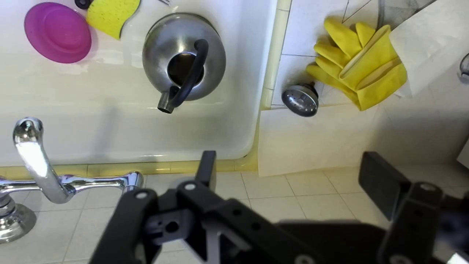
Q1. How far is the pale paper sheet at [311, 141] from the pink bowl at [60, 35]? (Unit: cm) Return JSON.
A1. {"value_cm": 62.2}

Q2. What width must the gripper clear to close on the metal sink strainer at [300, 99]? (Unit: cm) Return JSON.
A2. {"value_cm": 7.6}

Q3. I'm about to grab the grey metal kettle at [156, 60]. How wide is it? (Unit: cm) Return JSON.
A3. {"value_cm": 18.2}

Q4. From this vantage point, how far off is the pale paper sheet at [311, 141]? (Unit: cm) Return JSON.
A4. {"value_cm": 65.4}

